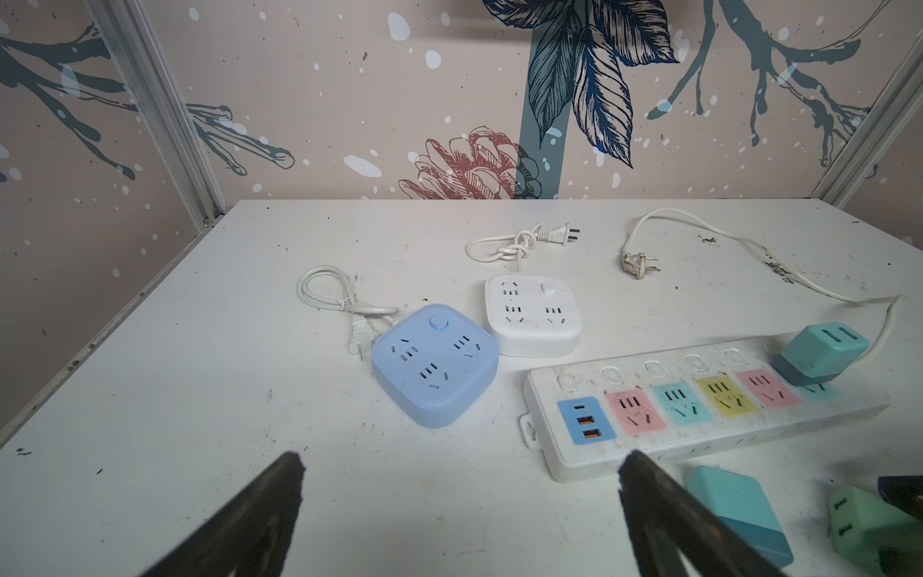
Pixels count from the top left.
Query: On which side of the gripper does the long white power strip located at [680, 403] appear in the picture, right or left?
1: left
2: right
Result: 2: right
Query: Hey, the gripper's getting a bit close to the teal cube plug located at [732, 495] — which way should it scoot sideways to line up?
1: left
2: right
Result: 2: right
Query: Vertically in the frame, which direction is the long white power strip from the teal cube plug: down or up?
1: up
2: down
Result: 1: up
